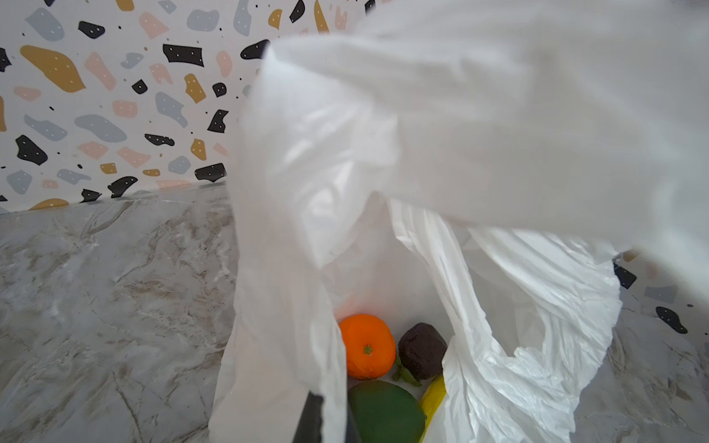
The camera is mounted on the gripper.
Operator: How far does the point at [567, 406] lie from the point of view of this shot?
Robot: 13.5 centimeters
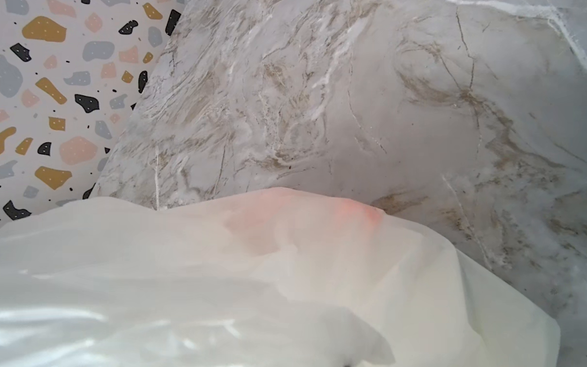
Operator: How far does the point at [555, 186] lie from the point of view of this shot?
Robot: 22.7 centimeters
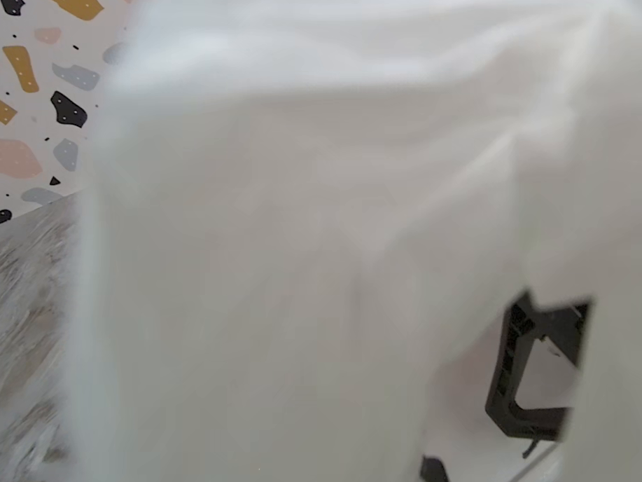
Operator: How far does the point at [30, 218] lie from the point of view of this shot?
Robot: 65.5 centimeters
